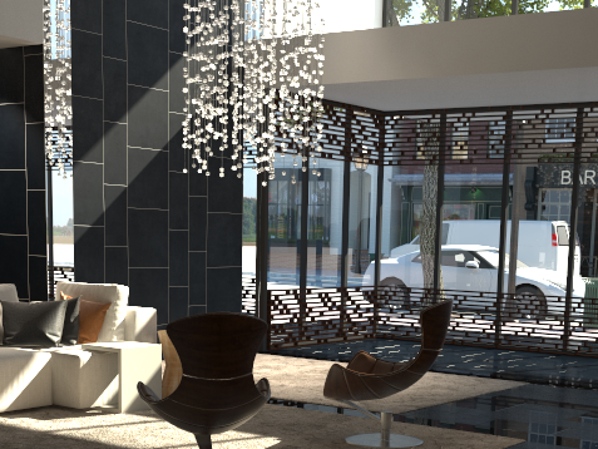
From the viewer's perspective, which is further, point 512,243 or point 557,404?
point 512,243

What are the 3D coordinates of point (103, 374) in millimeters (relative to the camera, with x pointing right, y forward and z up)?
(-1388, 7686, -1065)

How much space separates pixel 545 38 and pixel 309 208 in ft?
12.0

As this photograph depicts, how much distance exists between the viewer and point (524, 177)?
1262 centimetres

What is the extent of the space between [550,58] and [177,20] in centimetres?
357

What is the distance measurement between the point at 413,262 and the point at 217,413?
8.59 meters

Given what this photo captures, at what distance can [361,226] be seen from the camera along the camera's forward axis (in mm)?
13540

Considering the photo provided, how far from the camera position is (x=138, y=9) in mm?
10524

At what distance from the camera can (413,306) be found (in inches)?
530

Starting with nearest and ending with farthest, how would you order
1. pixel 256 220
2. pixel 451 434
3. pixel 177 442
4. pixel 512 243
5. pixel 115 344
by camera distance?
1. pixel 177 442
2. pixel 451 434
3. pixel 115 344
4. pixel 256 220
5. pixel 512 243

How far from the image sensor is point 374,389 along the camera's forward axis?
6482 millimetres

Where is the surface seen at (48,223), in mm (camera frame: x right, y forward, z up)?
(-2165, 9635, -19)

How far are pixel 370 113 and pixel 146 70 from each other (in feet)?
12.0

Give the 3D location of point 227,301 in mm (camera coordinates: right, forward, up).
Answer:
(-754, 11524, -824)

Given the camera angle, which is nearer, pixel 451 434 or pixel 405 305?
pixel 451 434

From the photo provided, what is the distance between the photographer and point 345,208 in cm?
1318

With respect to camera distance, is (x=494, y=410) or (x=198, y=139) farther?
(x=198, y=139)

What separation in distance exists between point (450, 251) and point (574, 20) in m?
3.95

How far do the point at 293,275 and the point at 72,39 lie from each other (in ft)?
12.6

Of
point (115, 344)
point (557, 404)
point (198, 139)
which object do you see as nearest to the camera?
point (115, 344)

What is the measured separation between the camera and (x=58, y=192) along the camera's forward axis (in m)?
9.73

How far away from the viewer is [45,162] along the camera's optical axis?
31.6 feet

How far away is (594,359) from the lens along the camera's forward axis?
11.9 metres
